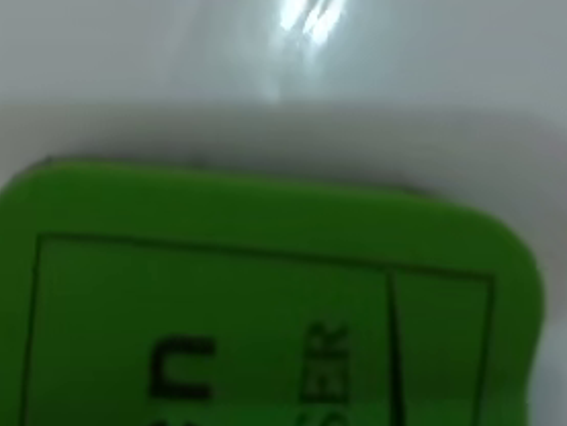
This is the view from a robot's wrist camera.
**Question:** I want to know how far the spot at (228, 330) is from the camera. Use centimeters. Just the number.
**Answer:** 12.4

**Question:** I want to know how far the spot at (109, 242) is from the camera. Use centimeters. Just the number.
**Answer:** 12.1

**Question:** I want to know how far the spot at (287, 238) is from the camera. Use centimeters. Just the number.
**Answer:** 12.4

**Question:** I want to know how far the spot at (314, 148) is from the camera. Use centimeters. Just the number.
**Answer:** 14.4

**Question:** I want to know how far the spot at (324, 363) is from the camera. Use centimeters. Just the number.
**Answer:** 12.5

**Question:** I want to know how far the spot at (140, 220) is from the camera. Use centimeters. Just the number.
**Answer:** 12.2

